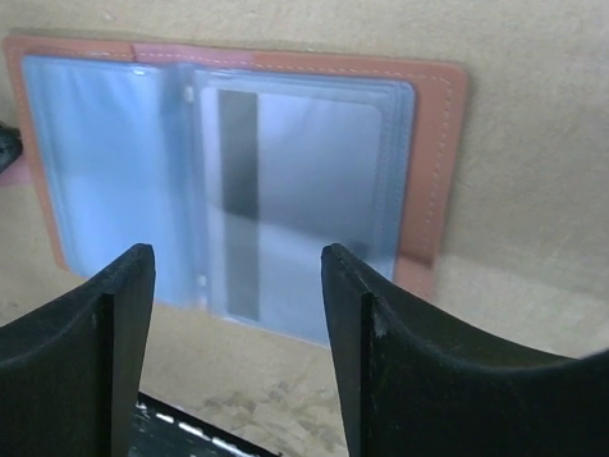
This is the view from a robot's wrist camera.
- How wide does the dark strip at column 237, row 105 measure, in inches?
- 0.5 inches.
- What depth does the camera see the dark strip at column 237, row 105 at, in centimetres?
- 15.5 centimetres.
